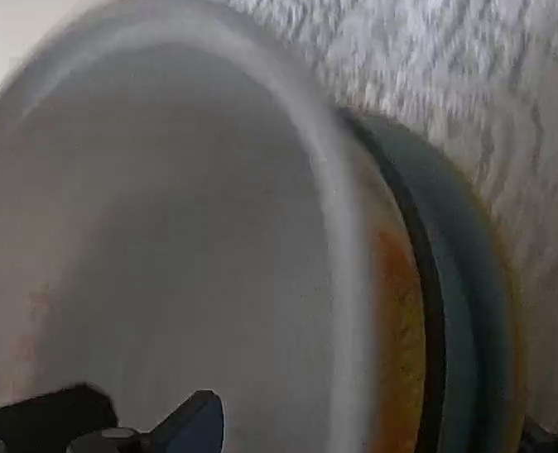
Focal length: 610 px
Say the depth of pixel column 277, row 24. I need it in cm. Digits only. 30.3
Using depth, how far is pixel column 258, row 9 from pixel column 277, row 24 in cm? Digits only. 2.4
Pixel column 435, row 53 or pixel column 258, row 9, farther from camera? pixel column 258, row 9
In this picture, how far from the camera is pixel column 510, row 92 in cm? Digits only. 20.5
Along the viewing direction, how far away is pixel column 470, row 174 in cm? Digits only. 20.2
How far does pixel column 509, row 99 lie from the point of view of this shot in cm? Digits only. 20.4
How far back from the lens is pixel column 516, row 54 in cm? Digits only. 20.9
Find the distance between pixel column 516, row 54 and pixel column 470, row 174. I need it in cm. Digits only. 5.1
